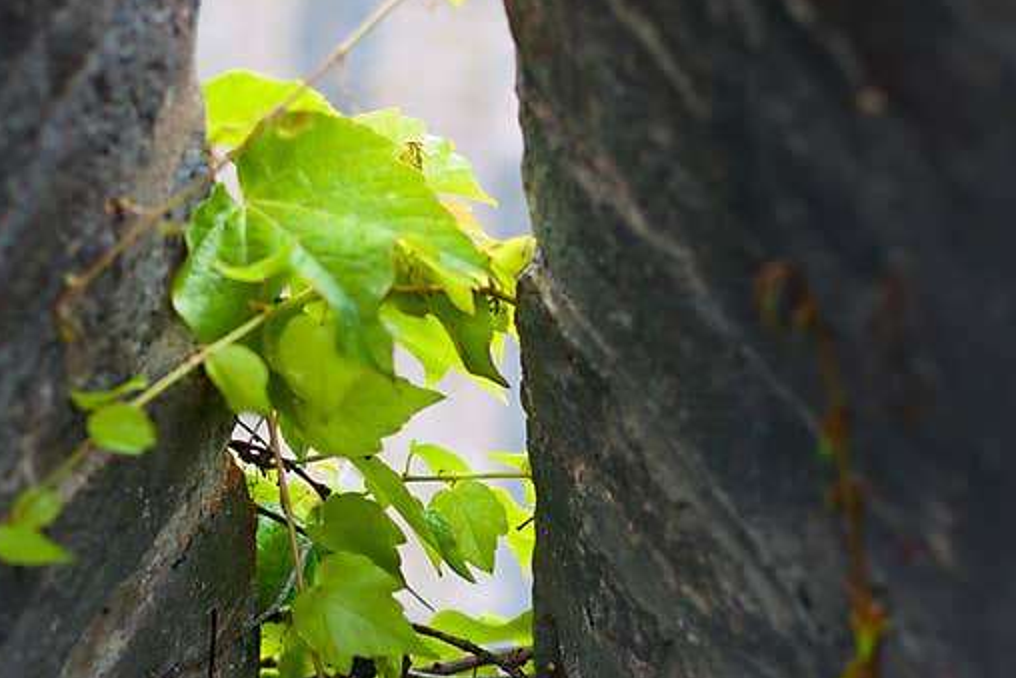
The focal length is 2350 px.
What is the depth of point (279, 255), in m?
0.745
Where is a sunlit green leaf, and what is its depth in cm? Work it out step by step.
Pixel: (347, 215)
Endpoints: (269, 129), (469, 275)
Size in pixels = sqrt((469 - 269)**2 + (275 - 129)**2) = 248 px
True size ~ 8.0 cm
Distance from the camera = focal length * true size / size in pixels = 2350 * 8.0 / 248 = 75.8 cm
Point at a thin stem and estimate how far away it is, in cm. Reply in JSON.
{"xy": [293, 535], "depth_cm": 82.9}
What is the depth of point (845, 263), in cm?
62.9
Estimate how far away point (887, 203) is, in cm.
61.0
